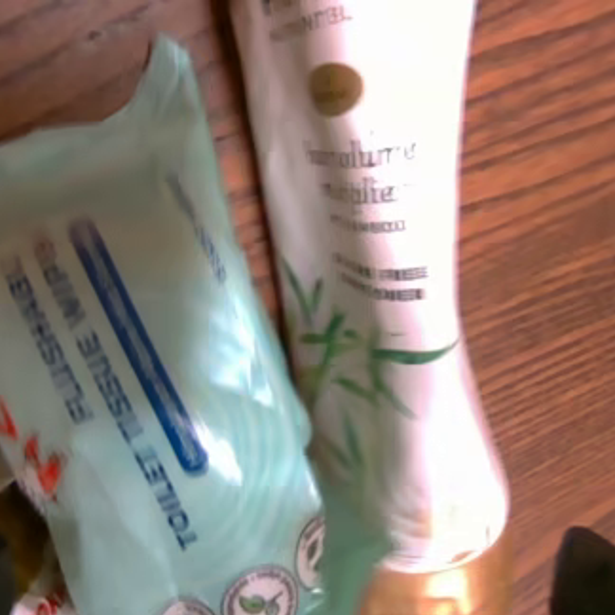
The planar move that aligns the end effector with the cream-coloured plastic tube @ x=355, y=63 is 14 millimetres right and 69 millimetres up.
The fingertips would come level with the cream-coloured plastic tube @ x=355, y=63 after a forward move of 32 millimetres.
The separation between the fingertips and the pale green packet @ x=52, y=262 measures 61 millimetres.
